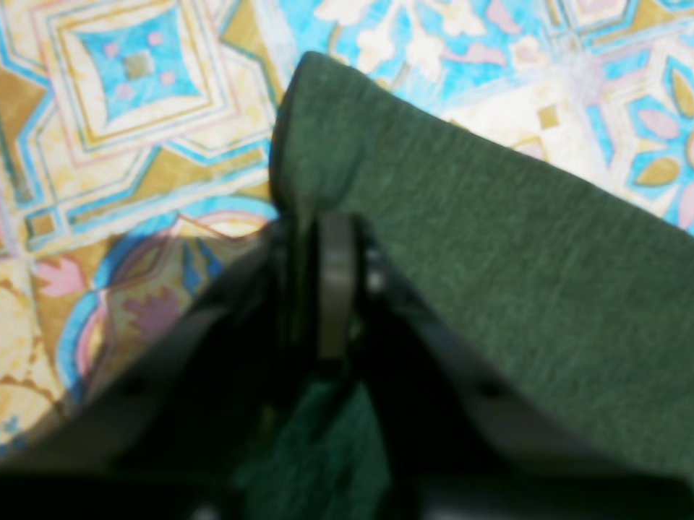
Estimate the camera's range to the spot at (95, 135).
About 111 mm
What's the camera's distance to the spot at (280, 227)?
About 108 mm
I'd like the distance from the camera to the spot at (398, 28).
About 131 mm
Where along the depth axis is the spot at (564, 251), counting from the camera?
About 127 mm
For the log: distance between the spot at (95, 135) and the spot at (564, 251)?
About 147 mm
